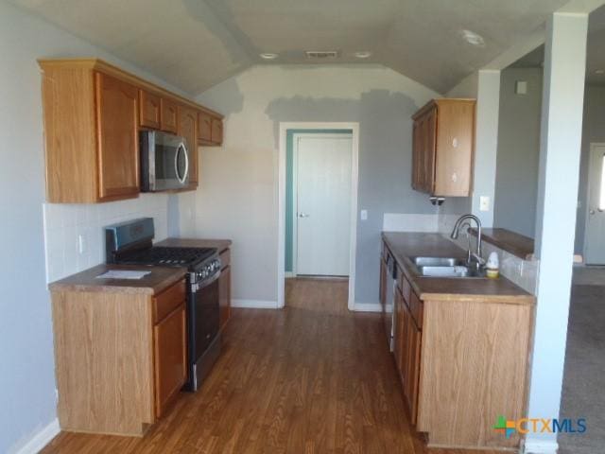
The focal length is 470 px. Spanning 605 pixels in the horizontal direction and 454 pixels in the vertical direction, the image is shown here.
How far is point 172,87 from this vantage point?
14.1ft

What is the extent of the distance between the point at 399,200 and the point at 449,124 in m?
1.46

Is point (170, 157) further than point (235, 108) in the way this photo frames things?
No

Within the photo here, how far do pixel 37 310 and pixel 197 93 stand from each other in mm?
2957

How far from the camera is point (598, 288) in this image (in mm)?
6070

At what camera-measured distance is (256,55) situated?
440 cm

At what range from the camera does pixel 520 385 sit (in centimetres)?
253

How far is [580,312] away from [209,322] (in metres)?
4.05

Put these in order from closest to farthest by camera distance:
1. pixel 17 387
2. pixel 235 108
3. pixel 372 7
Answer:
pixel 17 387 → pixel 372 7 → pixel 235 108

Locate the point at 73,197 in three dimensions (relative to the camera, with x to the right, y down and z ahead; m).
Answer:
(-1.24, -0.16, 2.54)

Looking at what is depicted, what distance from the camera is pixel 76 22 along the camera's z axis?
103 inches

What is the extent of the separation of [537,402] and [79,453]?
2440mm

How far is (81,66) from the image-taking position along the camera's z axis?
7.96 ft

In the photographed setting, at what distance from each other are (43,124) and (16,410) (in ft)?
4.86

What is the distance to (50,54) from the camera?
8.37 ft

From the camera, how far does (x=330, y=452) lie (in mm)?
2547

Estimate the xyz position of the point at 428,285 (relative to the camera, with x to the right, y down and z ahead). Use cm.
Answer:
(70, 32, 263)

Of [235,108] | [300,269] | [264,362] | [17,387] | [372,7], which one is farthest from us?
[300,269]

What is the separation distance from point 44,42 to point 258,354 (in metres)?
2.66

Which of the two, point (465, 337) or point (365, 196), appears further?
point (365, 196)

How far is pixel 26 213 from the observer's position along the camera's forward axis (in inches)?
95.5

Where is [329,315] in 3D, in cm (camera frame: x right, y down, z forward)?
(28, 93, 497)

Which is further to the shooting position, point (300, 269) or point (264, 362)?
point (300, 269)
